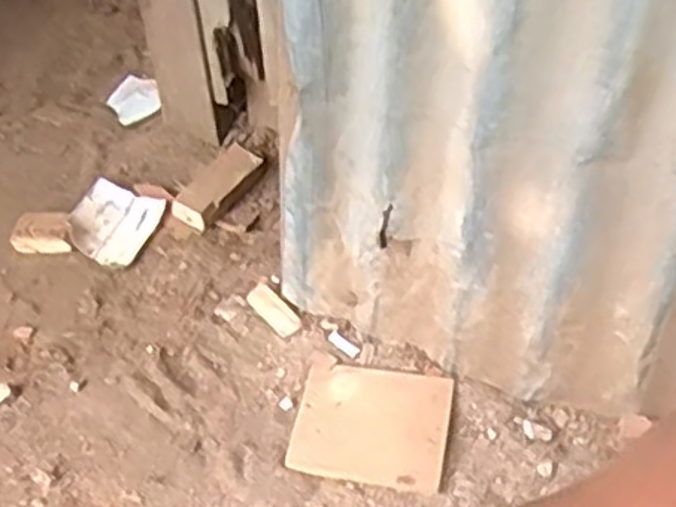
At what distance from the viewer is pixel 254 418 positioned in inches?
33.55

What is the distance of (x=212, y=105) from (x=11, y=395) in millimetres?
418

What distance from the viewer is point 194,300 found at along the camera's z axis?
0.955m

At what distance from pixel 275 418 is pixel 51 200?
0.445 metres

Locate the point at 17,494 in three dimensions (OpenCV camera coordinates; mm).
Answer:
(-288, 216, 789)

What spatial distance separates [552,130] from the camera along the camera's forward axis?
0.678m

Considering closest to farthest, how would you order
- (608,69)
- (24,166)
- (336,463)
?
(608,69), (336,463), (24,166)

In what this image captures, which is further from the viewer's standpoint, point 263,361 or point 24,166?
point 24,166

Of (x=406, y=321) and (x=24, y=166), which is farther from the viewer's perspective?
(x=24, y=166)

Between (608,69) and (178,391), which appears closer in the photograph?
(608,69)

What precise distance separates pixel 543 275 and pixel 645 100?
0.178 m

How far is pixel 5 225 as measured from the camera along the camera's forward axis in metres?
1.046

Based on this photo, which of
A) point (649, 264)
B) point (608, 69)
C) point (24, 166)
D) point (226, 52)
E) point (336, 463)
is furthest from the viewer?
point (24, 166)

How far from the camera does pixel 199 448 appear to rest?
0.827 m

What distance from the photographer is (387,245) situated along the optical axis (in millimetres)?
804

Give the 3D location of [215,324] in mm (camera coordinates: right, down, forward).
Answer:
(-128, 74, 931)

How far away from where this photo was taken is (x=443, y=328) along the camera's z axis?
2.721 feet

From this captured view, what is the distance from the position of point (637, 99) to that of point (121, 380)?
21.45 inches

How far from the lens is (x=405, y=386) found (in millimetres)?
846

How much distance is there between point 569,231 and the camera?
72.7cm

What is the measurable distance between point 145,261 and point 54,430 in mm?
234

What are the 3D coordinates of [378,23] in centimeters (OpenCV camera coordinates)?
(3.1, -17.5, 68.1)

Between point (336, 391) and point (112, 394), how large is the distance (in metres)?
0.221
